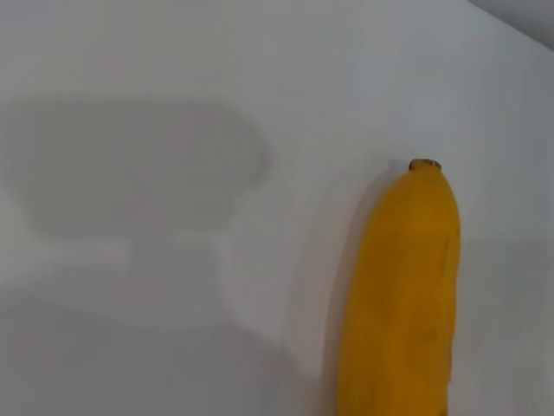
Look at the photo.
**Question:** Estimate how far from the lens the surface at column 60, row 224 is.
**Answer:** 7.4 inches

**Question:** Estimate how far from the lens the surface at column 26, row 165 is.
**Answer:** 7.3 inches

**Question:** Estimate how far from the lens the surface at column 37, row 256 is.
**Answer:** 7.2 inches

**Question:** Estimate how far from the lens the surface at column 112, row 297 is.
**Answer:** 7.6 inches

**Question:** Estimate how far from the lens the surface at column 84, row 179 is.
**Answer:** 7.6 inches

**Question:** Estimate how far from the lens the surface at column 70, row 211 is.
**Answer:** 7.5 inches

